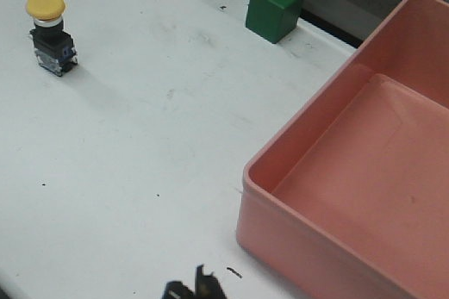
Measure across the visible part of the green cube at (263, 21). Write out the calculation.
True size ≈ 6.2 cm
Endpoints: (246, 21), (296, 21)
Size in pixels = 296 − 246 = 50 px
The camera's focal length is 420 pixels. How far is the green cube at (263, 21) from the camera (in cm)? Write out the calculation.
Distance from the camera = focal length × true size ÷ size in pixels = 420 × 6.2 ÷ 50 = 52.1 cm
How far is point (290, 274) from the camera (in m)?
0.350
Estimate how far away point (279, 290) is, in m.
0.360
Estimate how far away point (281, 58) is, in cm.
51.8
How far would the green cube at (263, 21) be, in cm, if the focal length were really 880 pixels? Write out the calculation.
Distance from the camera = focal length × true size ÷ size in pixels = 880 × 6.2 ÷ 50 = 109.1 cm
